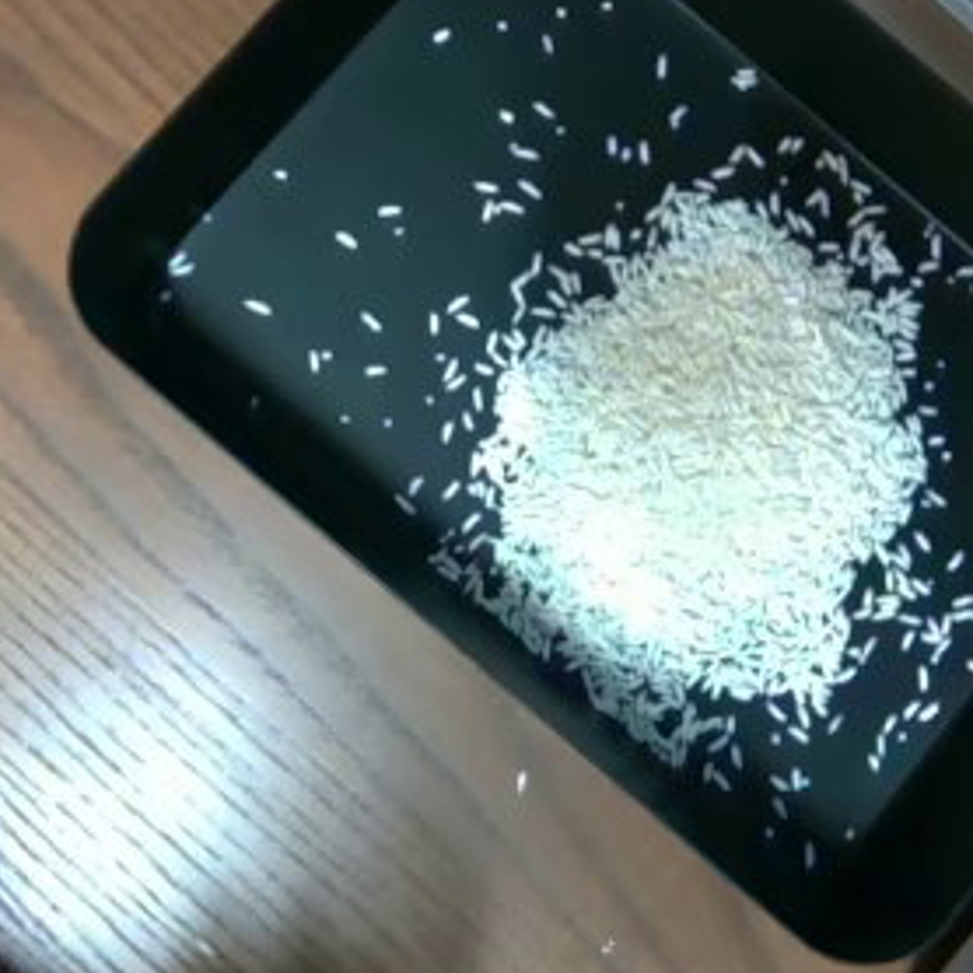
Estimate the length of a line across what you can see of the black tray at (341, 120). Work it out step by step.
Real size ≈ 19.6 cm
Edge pixels: (459, 641), (938, 84)
Size in the image = √((938 − 459)² + (641 − 84)²) = 735 px
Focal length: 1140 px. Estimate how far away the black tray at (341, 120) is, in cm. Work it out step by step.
Depth = focal length × real size / size in the image = 1140 × 19.6 / 735 = 30.4 cm
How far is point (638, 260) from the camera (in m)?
0.32
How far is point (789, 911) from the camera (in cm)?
29.8
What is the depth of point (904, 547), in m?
0.31
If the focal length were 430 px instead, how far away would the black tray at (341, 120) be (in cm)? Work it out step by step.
Depth = focal length × real size / size in the image = 430 × 19.6 / 735 = 11.5 cm
